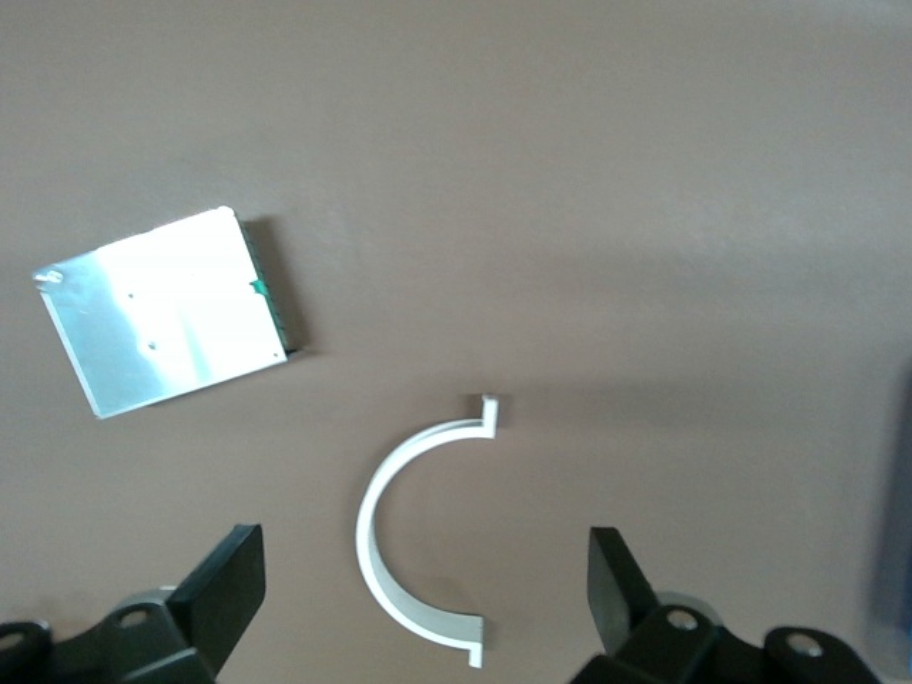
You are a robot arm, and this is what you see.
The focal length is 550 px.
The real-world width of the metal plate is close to 132 mm.
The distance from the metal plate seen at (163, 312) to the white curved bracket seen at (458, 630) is 298 mm.
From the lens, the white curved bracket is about 400 mm away.
